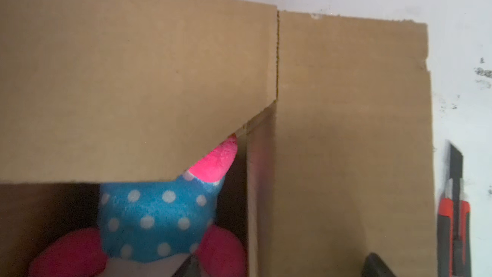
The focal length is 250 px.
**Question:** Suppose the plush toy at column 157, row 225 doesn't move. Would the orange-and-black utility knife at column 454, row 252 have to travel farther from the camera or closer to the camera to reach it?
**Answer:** Closer.

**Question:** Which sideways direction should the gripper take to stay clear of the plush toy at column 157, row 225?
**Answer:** Right.

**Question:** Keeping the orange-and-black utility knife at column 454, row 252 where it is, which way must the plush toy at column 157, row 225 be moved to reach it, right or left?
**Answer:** Right.

